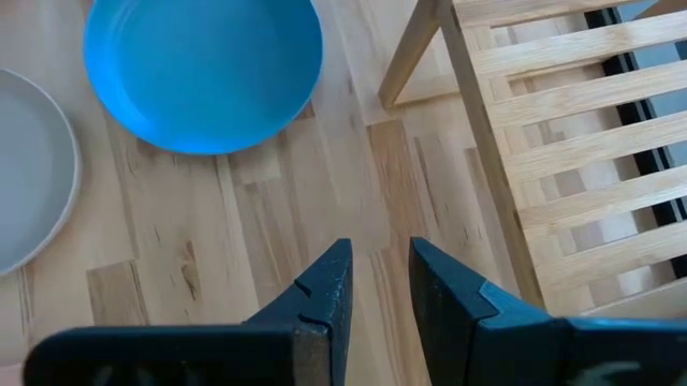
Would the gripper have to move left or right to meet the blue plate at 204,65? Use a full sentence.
From the hand's current position, the blue plate at 204,65 is to the left.
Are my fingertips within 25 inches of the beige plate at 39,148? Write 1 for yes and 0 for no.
1
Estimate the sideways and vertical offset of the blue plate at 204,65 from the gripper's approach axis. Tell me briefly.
Move 5.8 inches to the left and 2.2 inches up.
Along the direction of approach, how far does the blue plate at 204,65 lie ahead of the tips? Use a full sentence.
The fingertips would draw even with the blue plate at 204,65 after a forward move of 9.7 inches.
